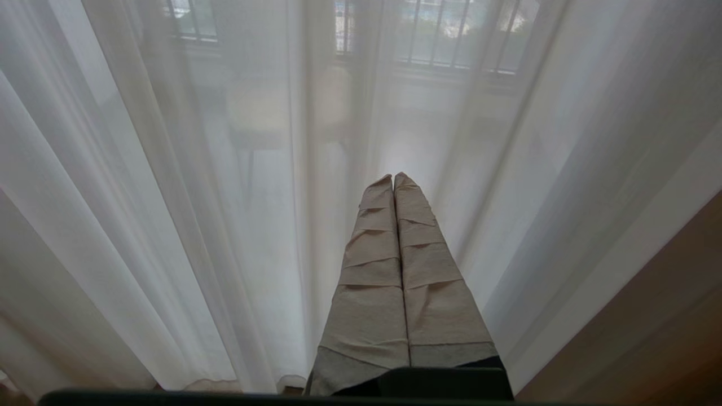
The distance from the camera to the spot at (293, 133) is 51 cm.
The estimated depth of the spot at (219, 199) from the camera is 59 cm.
Along the camera's viewing axis, the spot at (179, 123) is 51 cm out.
The distance from the camera to the spot at (257, 73) is 47 cm.
In camera coordinates, the spot at (324, 193) has a depth of 57 cm.
The estimated depth of the spot at (356, 164) from the camera is 54 cm.
